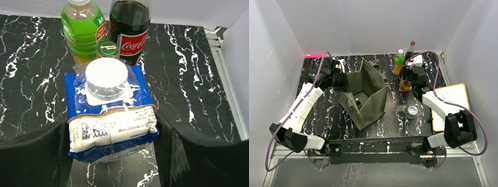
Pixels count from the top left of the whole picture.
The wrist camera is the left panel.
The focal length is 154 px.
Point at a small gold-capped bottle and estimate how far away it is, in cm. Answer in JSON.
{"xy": [108, 48], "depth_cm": 18.0}
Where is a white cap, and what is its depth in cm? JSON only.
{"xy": [106, 76], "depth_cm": 10.2}
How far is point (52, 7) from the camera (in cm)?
42.0
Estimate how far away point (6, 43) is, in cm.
38.5
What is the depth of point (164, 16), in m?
0.465
